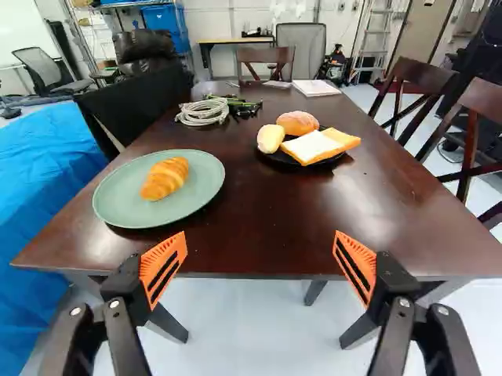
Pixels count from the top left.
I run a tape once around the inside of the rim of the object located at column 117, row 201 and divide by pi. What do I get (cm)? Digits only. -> 23.7
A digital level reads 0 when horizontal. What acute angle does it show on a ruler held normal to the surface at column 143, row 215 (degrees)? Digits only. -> 85
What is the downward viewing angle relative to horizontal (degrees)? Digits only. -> 40
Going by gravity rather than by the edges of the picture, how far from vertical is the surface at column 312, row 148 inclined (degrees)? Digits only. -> 80
